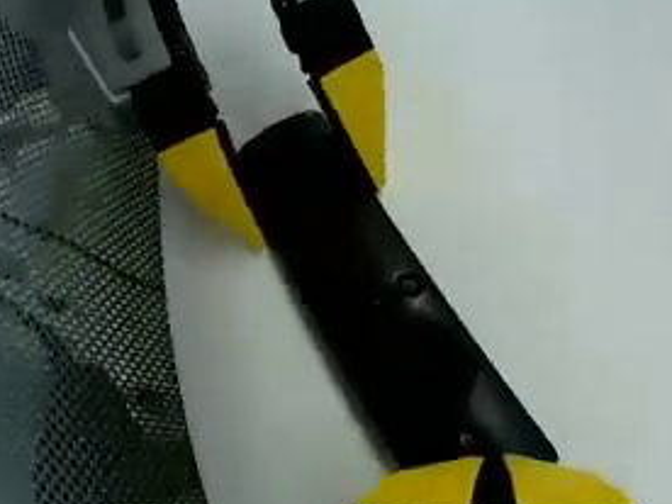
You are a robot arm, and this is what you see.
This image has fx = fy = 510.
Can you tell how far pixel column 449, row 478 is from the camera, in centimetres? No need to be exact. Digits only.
10
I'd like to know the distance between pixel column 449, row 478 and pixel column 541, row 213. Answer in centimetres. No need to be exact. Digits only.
10
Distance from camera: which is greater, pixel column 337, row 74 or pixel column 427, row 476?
pixel column 337, row 74
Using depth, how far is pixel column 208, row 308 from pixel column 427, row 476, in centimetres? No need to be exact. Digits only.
11
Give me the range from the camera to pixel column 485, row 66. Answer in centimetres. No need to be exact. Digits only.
20
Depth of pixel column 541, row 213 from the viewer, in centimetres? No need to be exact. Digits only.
16
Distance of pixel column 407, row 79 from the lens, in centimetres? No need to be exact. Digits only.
20
